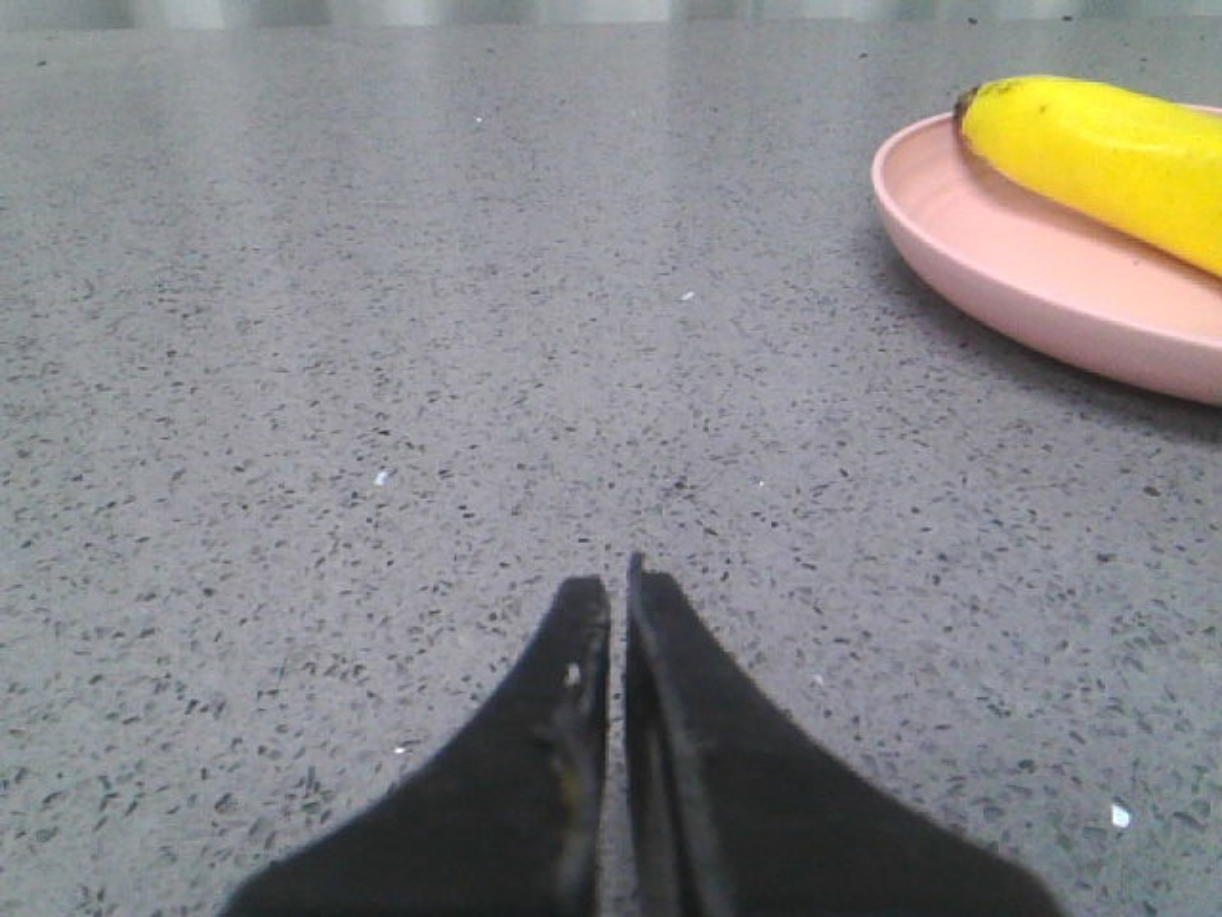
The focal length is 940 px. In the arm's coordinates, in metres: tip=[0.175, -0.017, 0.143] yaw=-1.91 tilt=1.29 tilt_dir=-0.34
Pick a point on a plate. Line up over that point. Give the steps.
Plate: pixel (1032, 266)
Where the gripper would land: (599, 857)
Offset right in the picture ≈ 0.134 m
Offset up in the picture ≈ 0.194 m
Picture right, in the arm's axes = (cos(yaw), sin(yaw)) = (cos(-1.91), sin(-1.91)) = (-0.333, -0.943)
Picture up, in the arm's axes = (-sin(yaw), cos(yaw)) = (0.943, -0.333)
Move = offset right · picture right + offset up · picture up = 0.134 · (-0.333, -0.943) + 0.194 · (0.943, -0.333) = (0.138, -0.191) m
Goal = tip + move = (0.175, -0.017) + (0.138, -0.191) = (0.313, -0.208) m
Length of the move = √(0.138² + (-0.191)²) = 0.236 m
Lined up already (within 0.02 m)? 0.236 ≥ 0.02, so no
